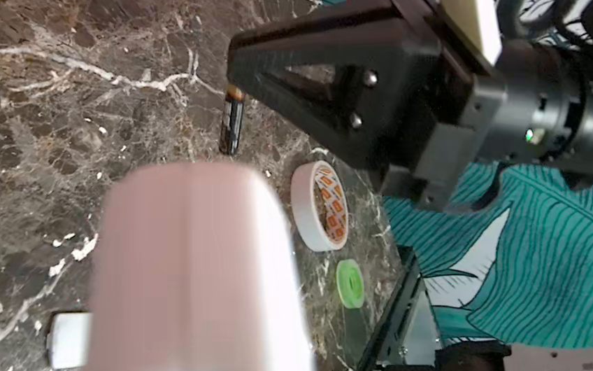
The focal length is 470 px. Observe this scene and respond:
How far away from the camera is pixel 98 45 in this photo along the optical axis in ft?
0.988

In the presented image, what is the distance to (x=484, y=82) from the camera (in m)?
0.189

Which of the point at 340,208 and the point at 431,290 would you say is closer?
the point at 340,208

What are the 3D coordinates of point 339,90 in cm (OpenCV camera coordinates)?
(1.9, -4.5, 23.5)

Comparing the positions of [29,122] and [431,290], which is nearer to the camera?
[29,122]

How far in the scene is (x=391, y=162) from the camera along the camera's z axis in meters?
0.219

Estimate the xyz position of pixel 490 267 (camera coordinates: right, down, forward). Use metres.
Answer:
(0.294, 0.113, 0.822)

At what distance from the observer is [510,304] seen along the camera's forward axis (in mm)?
826

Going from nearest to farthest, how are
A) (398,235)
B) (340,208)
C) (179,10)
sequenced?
1. (179,10)
2. (340,208)
3. (398,235)

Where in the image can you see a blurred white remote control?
(187, 369)

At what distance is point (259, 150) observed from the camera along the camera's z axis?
471 mm

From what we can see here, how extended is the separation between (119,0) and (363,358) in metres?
0.455

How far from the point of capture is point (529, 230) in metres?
0.784

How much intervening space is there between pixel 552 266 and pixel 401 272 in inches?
8.46

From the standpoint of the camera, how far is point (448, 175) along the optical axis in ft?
0.701

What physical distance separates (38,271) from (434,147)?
0.205m

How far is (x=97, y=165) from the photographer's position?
0.285 meters

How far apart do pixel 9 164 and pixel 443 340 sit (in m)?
0.795
